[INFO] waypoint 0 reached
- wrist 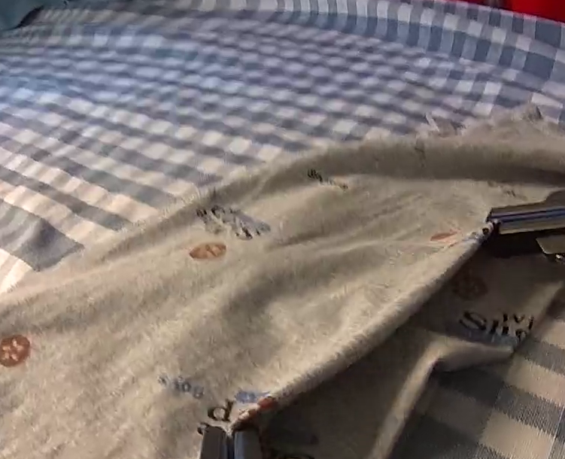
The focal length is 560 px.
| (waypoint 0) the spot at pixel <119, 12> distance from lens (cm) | 73.9 |
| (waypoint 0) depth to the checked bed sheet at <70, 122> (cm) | 43.6 |
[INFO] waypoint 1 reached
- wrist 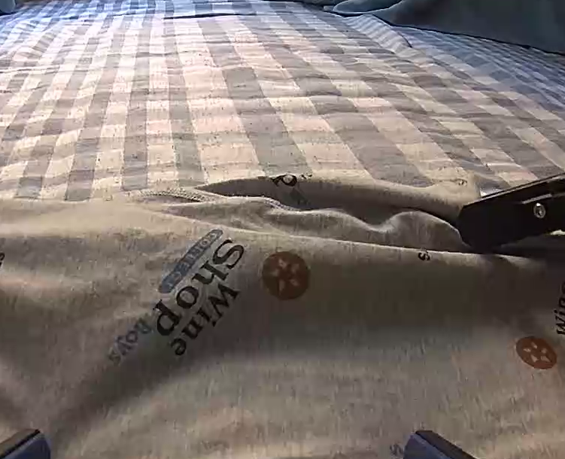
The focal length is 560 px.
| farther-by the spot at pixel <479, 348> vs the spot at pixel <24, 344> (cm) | 2.9 |
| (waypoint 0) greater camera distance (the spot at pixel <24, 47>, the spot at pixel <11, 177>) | spot at pixel <24, 47> |
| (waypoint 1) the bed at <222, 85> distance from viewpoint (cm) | 45.9 |
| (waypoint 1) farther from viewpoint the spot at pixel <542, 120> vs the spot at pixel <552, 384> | spot at pixel <542, 120> |
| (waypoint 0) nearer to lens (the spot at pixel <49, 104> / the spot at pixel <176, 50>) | spot at pixel <49, 104> |
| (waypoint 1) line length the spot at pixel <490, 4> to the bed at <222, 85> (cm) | 73.4 |
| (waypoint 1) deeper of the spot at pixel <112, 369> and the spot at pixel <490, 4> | spot at pixel <490, 4> |
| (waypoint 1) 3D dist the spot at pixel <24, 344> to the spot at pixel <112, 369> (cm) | 3.1 |
